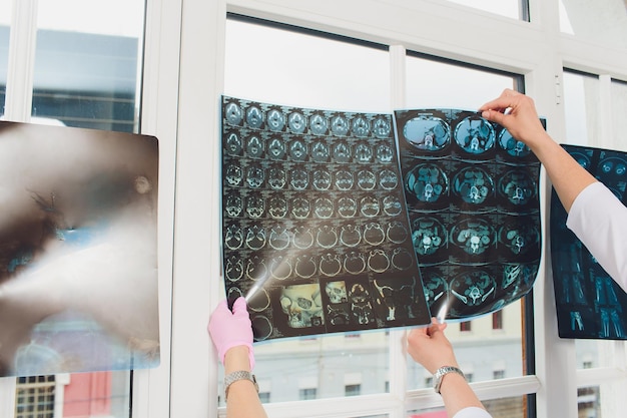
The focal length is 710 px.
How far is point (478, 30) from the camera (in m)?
1.485
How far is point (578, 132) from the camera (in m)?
1.650
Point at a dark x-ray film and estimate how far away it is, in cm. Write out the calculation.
Location: (317, 221)
Endpoints: (266, 104), (361, 329)
Apparent size = √((361 - 266)² + (329 - 104)²) = 244 px
Actual size ≈ 44.2 cm
Distance = focal length · actual size / apparent size = 710 · 44.2 / 244 = 128.6 cm
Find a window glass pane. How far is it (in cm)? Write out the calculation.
Location: (331, 91)
Endpoints: (300, 34), (325, 395)
Apparent size = √((325 - 300)² + (395 - 34)²) = 362 px
Actual size ≈ 69.4 cm
Distance = focal length · actual size / apparent size = 710 · 69.4 / 362 = 136.1 cm
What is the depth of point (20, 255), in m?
1.106
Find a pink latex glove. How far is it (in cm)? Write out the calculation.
Location: (231, 329)
Endpoints: (225, 300), (250, 369)
Apparent size = √((250 - 225)² + (369 - 300)²) = 73 px
Actual size ≈ 12.2 cm
Distance = focal length · actual size / apparent size = 710 · 12.2 / 73 = 118.7 cm
